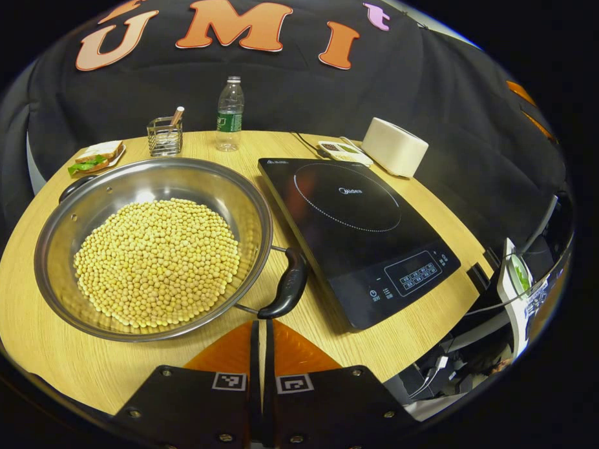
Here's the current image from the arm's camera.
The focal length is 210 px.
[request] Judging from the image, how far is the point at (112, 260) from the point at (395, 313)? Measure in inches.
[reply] 13.3 in
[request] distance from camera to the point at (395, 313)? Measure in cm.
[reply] 19.1 cm
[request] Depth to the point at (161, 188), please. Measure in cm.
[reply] 26.5 cm
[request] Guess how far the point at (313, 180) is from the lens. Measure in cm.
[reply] 35.2 cm
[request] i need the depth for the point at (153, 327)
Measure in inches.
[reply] 5.4 in
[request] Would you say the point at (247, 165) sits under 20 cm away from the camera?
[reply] no
